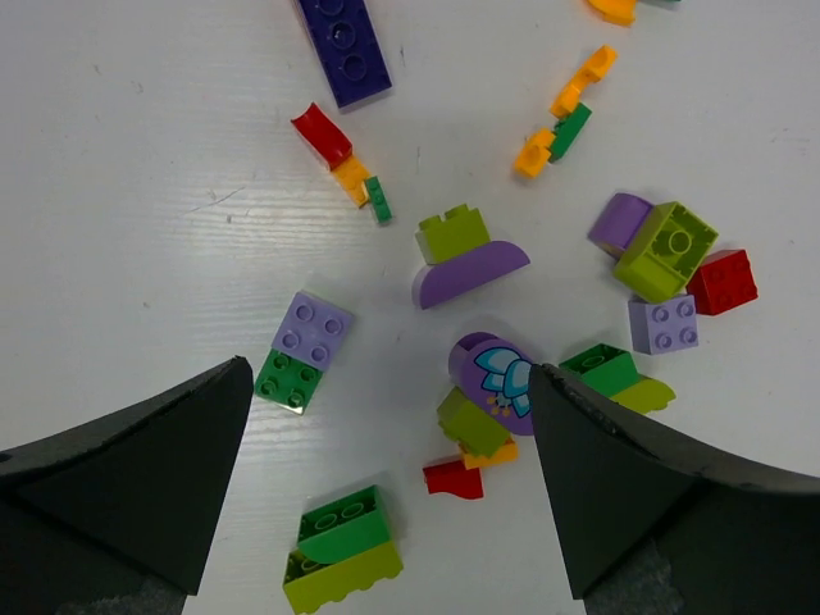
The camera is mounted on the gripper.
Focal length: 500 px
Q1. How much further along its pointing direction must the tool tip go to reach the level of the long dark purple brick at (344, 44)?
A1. about 189 mm

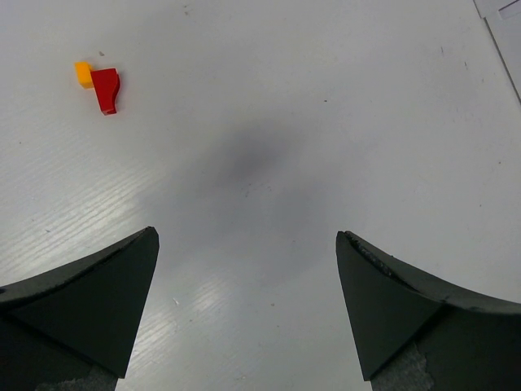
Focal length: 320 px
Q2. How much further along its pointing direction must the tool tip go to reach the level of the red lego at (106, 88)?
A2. about 144 mm

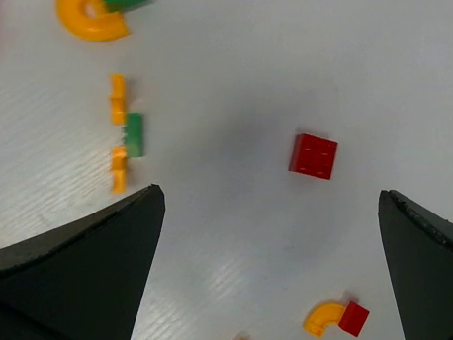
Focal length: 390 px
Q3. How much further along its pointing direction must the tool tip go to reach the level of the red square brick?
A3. about 114 mm

